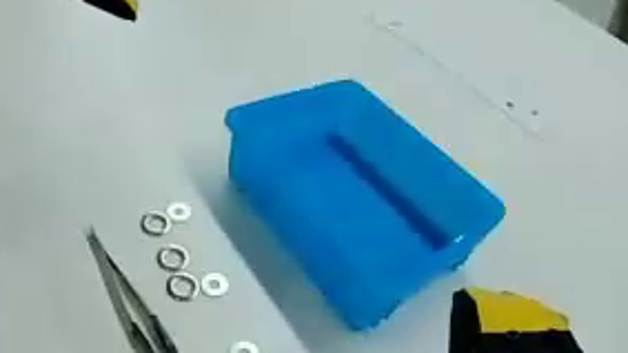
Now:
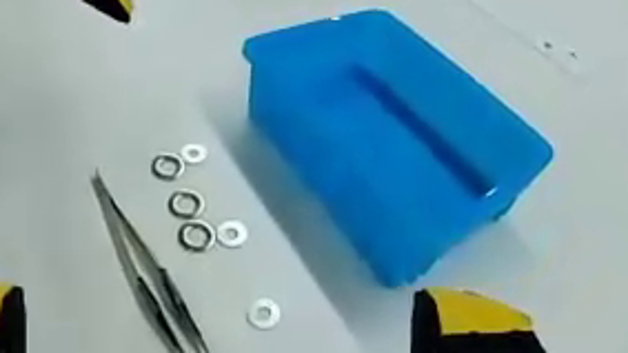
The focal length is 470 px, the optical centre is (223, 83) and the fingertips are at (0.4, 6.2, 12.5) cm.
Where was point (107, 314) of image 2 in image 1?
out of view
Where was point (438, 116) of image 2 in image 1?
[401, 178]
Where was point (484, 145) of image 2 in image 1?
[443, 203]
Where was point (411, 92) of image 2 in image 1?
[377, 156]
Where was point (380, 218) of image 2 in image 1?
[348, 270]
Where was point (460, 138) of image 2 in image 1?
[421, 197]
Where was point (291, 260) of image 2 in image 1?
[268, 308]
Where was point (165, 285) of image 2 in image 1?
[156, 329]
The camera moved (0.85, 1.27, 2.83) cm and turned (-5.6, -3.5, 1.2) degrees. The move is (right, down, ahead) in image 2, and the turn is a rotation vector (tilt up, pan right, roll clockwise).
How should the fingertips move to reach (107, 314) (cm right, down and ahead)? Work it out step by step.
In image 1: out of view, so can't triangulate
Depth ≈ 19.6 cm
Right of the camera ≈ -5.4 cm
Down from the camera ≈ 10.7 cm
From the fingertips = (right, down, depth) − fingertips = (-5.4, 10.7, 19.6) − (0.4, 6.2, 12.5) = (-5.8, 4.5, 7.1) cm
Between the fingers? no
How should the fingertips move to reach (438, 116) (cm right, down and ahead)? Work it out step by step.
In image 1: (401, 178)
Lens distortion: too large to triangulate
Depth ≈ 29.5 cm
Right of the camera ≈ 14.6 cm
Down from the camera ≈ 2.2 cm
From the fingertips = (right, down, depth) − fingertips = (14.6, 2.2, 29.5) − (0.4, 6.2, 12.5) = (14.2, -4.0, 17.0) cm
Between the fingers? no
